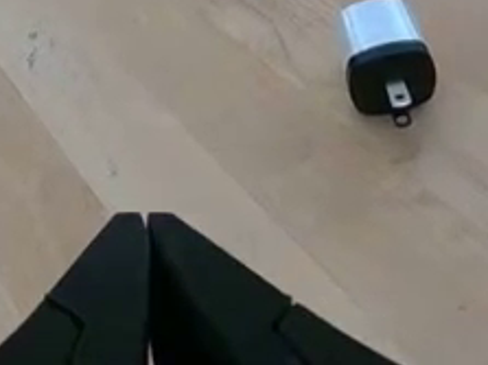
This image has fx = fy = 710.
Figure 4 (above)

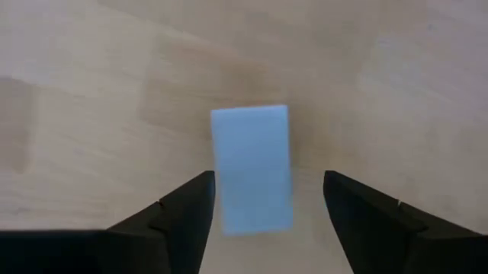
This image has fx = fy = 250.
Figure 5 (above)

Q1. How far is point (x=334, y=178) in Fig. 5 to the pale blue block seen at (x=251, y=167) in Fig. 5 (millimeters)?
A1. 37 millimetres

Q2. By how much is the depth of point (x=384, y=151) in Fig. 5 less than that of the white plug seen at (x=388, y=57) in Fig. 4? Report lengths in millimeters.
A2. 135 millimetres

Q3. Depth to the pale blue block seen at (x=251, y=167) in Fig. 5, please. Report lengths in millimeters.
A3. 116 millimetres

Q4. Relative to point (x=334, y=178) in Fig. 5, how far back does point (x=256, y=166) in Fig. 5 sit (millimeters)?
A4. 20 millimetres

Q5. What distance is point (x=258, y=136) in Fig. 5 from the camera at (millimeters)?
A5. 115 millimetres

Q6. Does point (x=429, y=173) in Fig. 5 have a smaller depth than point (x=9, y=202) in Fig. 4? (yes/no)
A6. yes

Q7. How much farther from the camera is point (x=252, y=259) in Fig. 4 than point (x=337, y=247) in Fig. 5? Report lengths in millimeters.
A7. 112 millimetres

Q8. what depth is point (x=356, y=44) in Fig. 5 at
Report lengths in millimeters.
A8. 120 millimetres

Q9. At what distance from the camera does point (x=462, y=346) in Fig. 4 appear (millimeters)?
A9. 229 millimetres

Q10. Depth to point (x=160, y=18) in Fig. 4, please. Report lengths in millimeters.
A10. 345 millimetres

